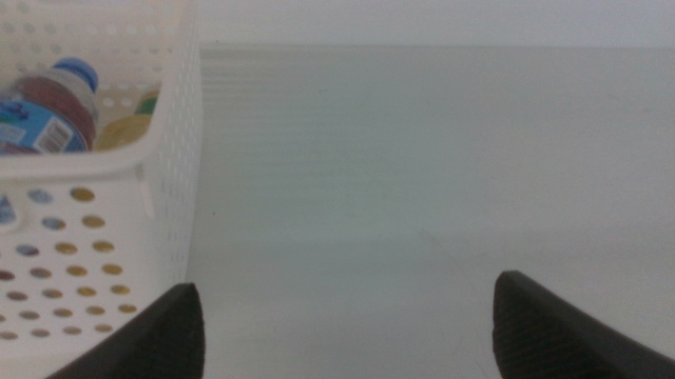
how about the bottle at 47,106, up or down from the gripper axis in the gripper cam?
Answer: Up
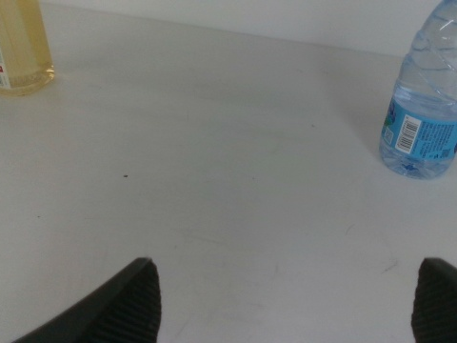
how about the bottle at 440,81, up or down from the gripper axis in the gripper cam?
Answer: Up
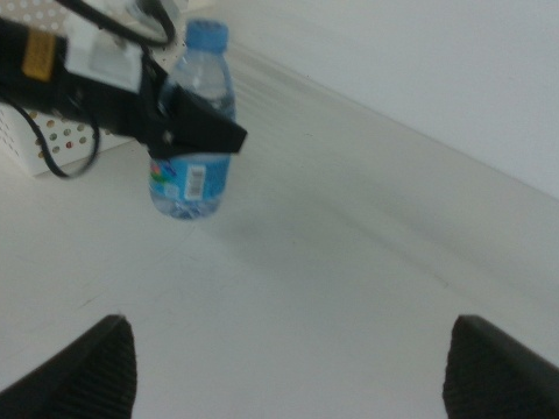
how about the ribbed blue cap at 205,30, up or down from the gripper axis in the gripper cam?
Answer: Up
